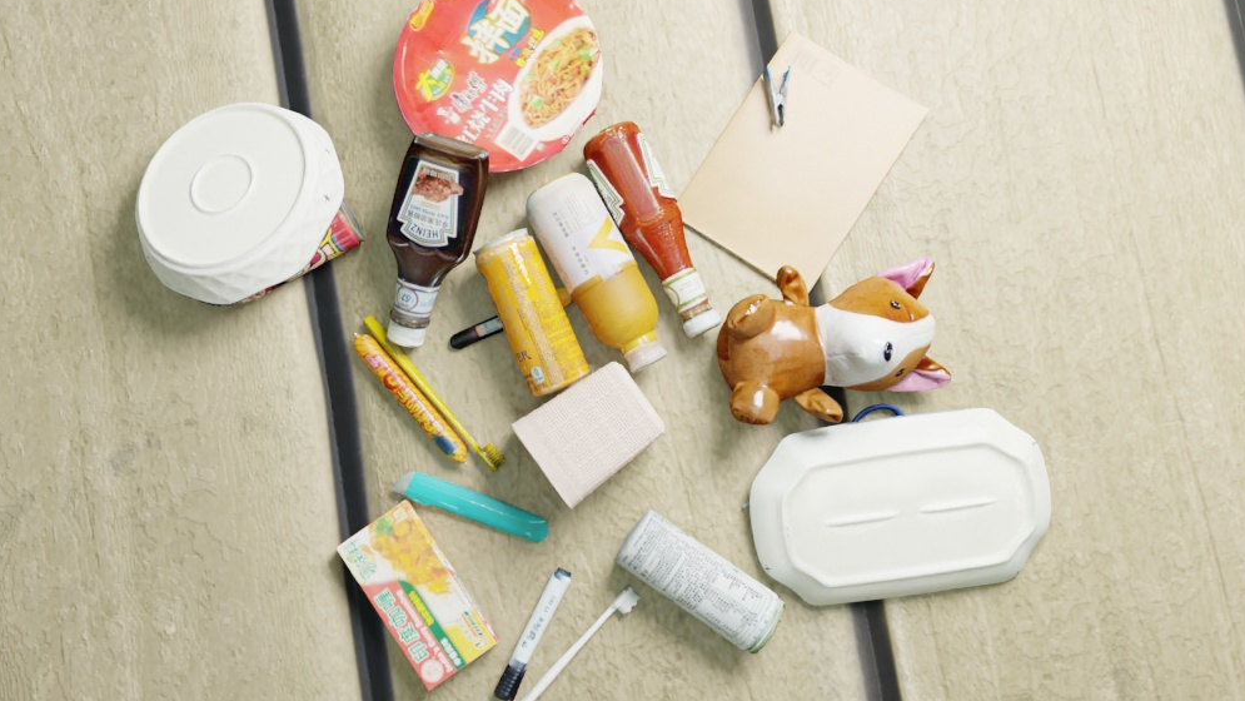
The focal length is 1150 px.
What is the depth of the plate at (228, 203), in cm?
106.4
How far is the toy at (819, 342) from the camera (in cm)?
100.5
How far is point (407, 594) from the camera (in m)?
1.044
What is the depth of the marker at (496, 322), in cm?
108.1
